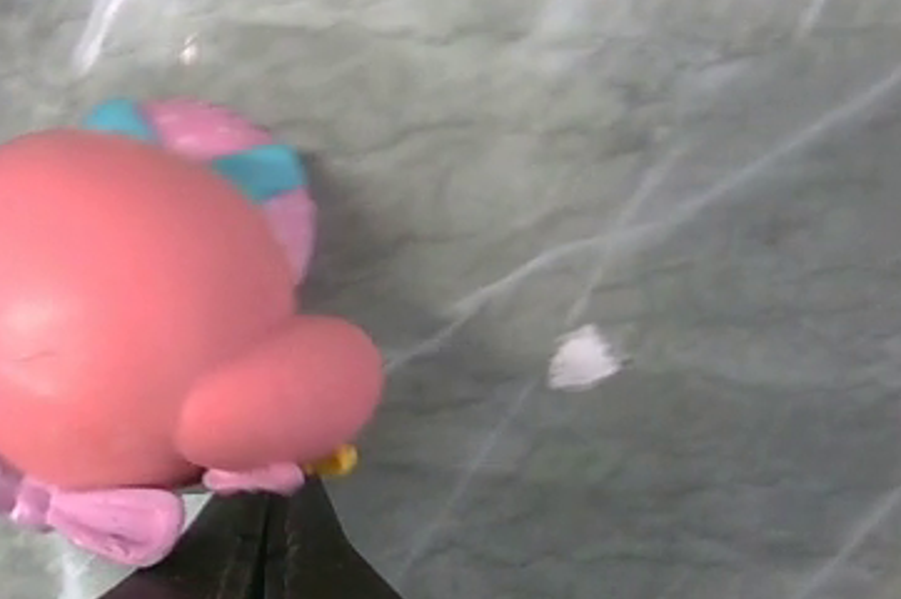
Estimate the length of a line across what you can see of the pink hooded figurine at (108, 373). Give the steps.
Real span ≈ 4.6 cm
Opposite edges: (14, 141), (177, 541)
Span in pixels = sqrt((177 - 14)^2 + (541 - 141)^2) = 432 px
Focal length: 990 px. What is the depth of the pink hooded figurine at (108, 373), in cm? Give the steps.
Depth = focal length * real span / span in pixels = 990 * 4.6 / 432 = 10.5 cm
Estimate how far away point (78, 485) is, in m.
0.105
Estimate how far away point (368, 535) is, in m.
0.153
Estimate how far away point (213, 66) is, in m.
0.134
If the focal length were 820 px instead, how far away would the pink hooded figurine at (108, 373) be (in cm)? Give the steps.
Depth = focal length * real span / span in pixels = 820 * 4.6 / 432 = 8.7 cm
